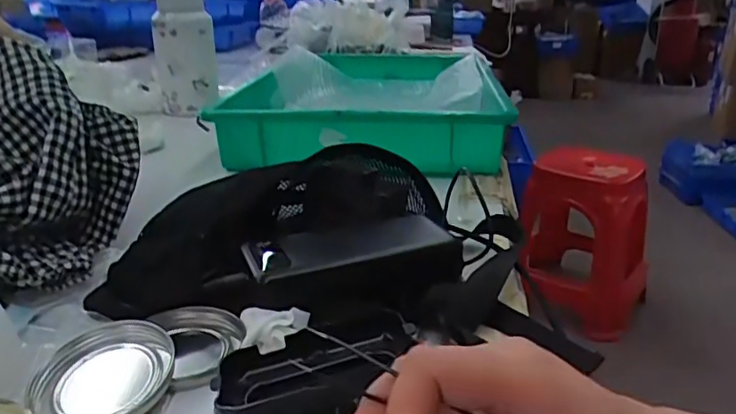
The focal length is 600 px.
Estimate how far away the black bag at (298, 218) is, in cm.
46.9
